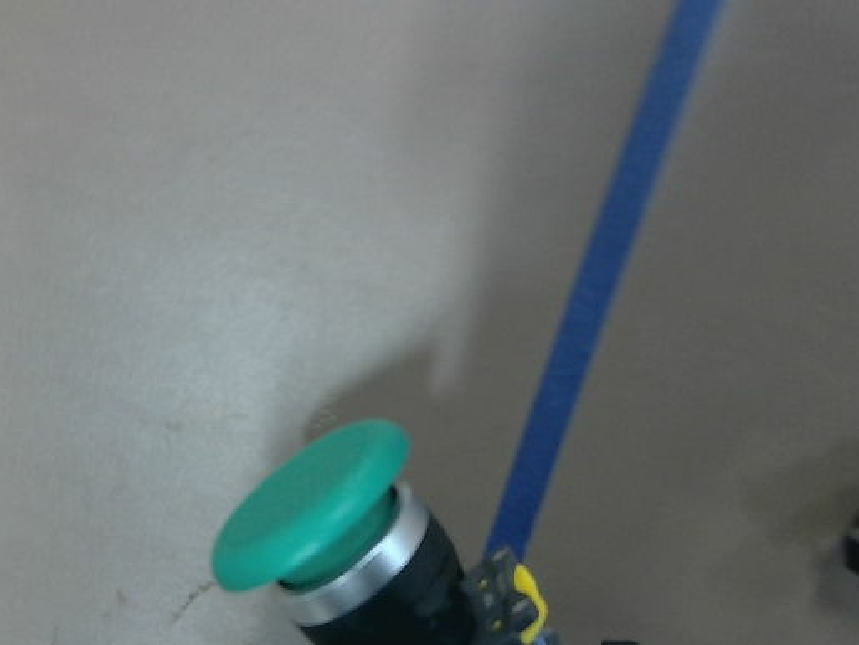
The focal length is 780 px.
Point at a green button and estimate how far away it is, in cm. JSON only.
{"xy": [322, 510], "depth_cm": 12.6}
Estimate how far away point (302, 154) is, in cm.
17.1
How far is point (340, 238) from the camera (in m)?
0.174
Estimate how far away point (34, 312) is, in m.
0.174
